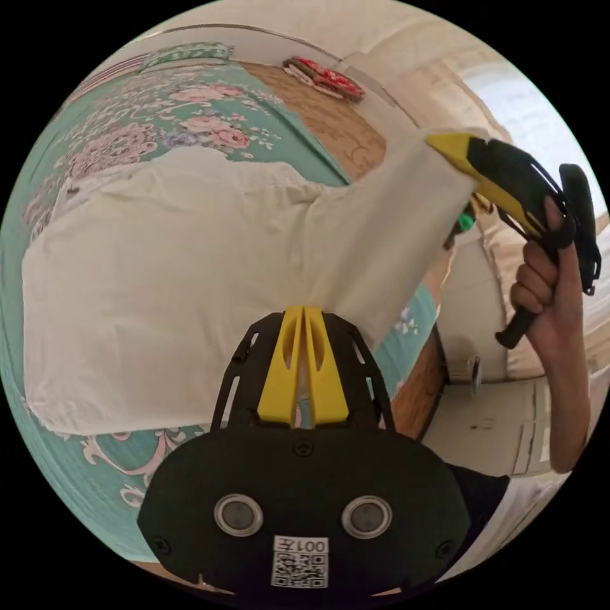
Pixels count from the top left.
<question>Depth of the spot at (208, 228) minus depth of the spot at (204, 414)?</question>
<answer>Depth difference is 4.2 centimeters.</answer>
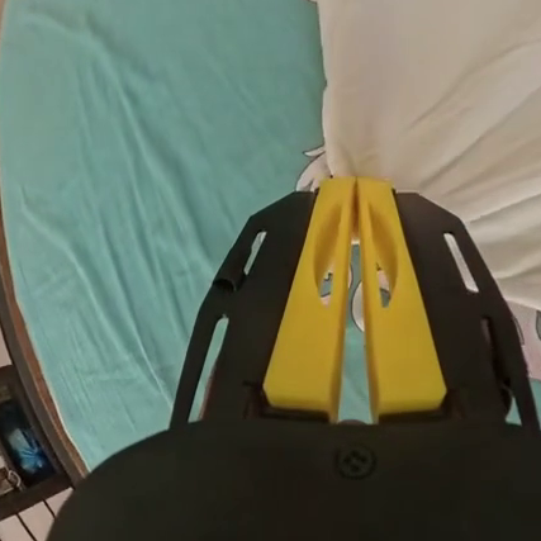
<question>Depth of the spot at (494, 166) minus depth of the spot at (442, 366)?</question>
<answer>Depth difference is 5.3 centimeters.</answer>
